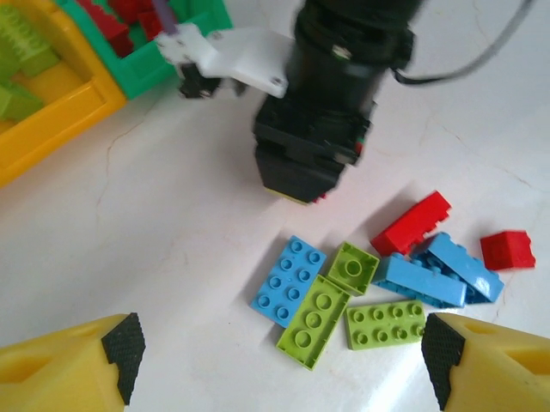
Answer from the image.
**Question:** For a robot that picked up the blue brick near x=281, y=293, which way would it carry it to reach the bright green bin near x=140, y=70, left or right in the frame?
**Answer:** left

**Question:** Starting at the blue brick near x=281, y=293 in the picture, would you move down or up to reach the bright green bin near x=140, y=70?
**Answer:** up

